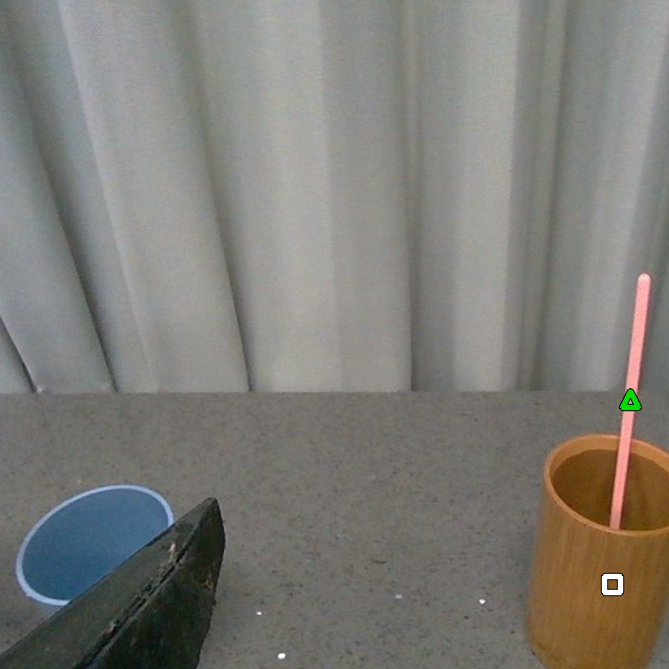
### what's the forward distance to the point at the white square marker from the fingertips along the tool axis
14.7 centimeters

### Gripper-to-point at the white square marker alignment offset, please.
Right by 9.3 centimeters / down by 18.4 centimeters

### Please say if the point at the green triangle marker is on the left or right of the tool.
Right

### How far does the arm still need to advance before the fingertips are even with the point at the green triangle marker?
22.5 centimeters

